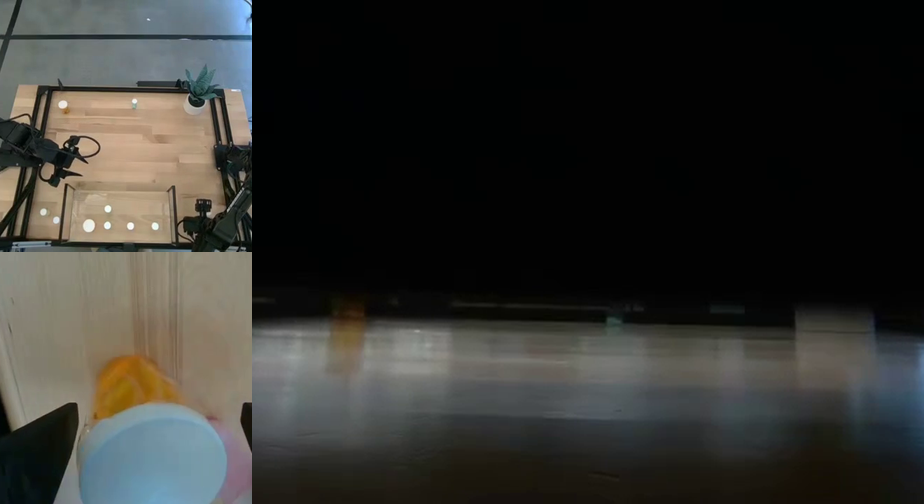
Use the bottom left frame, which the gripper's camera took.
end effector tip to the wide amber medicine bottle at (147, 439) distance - 0.05 meters.
